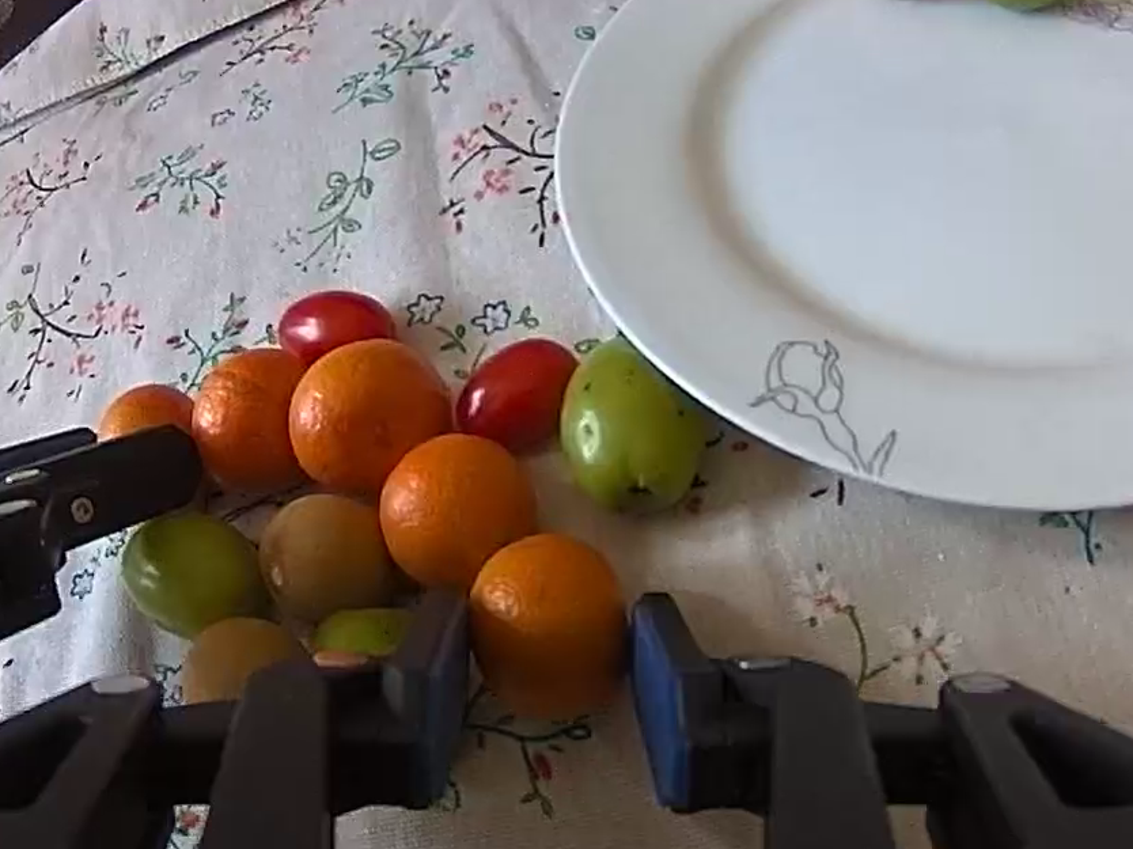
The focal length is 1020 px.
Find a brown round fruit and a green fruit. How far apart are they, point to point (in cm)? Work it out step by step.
Brown round fruit: at (319, 552), depth ≈ 18.9 cm
Green fruit: at (636, 440), depth ≈ 18.1 cm
Gap in the image plane ≈ 6.3 cm
Depth gap = 18.9 - 18.1 = 0.8 cm
Total distance = sqrt(gap in the image plane^2 + depth gap^2) = sqrt(6.3^2 + 0.8^2) = 6.4 cm
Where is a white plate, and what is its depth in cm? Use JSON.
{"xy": [1103, 251], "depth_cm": 18.5}
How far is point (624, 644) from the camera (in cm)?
14.3
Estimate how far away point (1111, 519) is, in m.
0.159
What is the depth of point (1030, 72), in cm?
21.8
